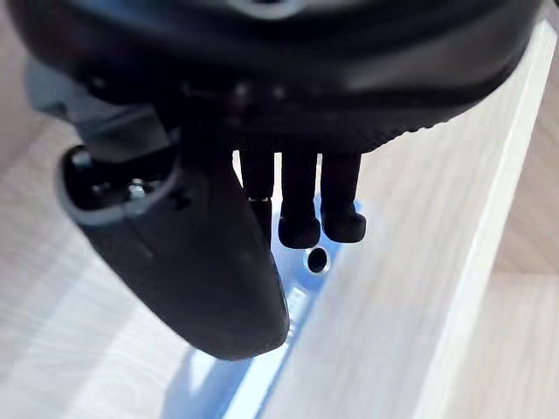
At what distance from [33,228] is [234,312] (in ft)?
1.216

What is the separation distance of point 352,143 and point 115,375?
1.431 ft

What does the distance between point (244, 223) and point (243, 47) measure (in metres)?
0.035

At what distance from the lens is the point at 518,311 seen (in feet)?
1.443

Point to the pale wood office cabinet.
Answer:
[419, 263]

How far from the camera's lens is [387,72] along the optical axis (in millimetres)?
51

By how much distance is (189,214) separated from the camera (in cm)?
5.1

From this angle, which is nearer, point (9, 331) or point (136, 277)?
point (136, 277)

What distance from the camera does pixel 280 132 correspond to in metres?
0.062

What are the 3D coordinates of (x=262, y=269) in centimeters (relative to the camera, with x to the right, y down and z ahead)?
(-0.6, 1.5, 6.7)

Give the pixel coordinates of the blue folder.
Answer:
(301,301)

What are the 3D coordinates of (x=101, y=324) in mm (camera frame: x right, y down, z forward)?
(-240, 147, 345)

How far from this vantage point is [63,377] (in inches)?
12.98

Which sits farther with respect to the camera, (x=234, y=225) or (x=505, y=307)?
(x=505, y=307)

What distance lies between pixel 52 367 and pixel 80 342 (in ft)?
0.135

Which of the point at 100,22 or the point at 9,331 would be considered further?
the point at 9,331

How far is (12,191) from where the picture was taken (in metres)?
0.299

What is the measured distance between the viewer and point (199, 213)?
5.2 cm

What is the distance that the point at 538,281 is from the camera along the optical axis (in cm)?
42.7
